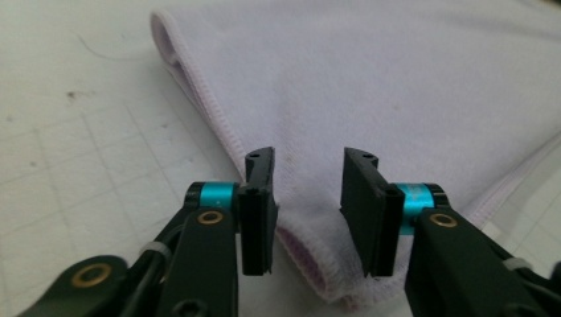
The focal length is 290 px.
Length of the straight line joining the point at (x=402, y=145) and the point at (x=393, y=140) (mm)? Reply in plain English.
A straight line from the point at (x=402, y=145) to the point at (x=393, y=140) would be 5 millimetres long.
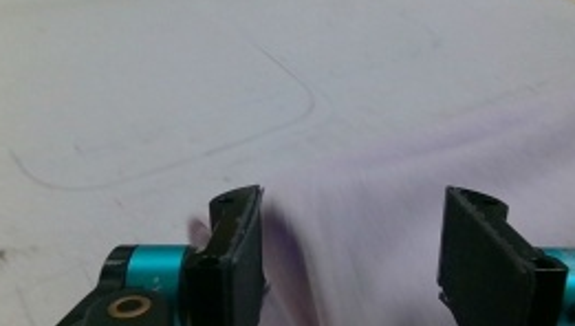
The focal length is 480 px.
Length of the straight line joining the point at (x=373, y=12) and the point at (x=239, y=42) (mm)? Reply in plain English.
A straight line from the point at (x=373, y=12) to the point at (x=239, y=42) would be 119 millimetres long.
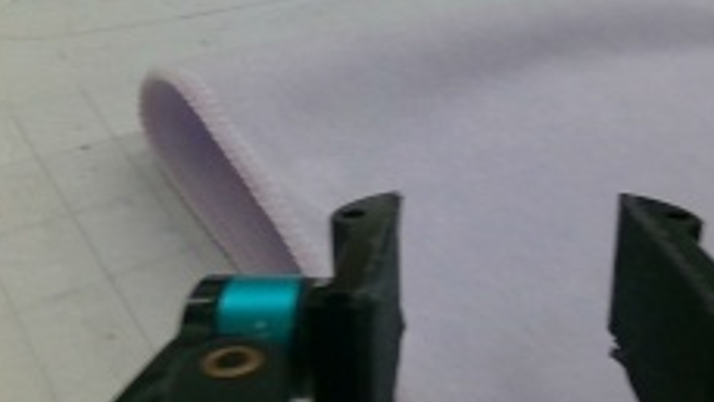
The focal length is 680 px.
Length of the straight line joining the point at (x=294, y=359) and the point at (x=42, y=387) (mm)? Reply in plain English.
A straight line from the point at (x=294, y=359) to the point at (x=42, y=387) would be 85 millimetres long.
